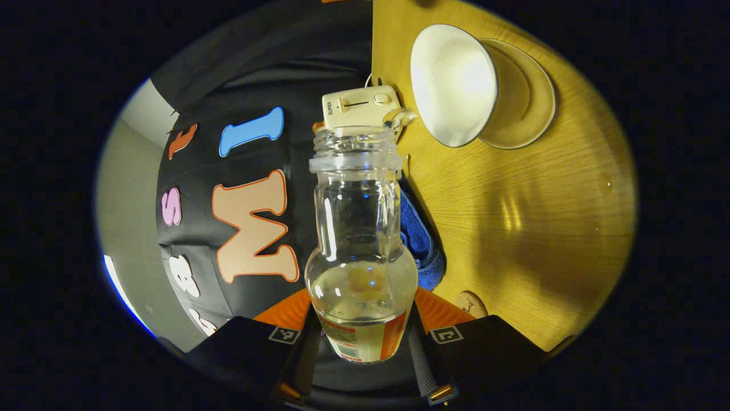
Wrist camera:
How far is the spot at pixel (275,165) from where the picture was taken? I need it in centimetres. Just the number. 48
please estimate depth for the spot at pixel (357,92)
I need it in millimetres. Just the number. 263
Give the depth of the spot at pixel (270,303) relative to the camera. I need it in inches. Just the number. 17
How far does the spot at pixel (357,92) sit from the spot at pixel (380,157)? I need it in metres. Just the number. 0.28
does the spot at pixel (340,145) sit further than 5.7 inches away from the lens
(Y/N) N
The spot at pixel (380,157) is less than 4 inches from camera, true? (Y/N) Y
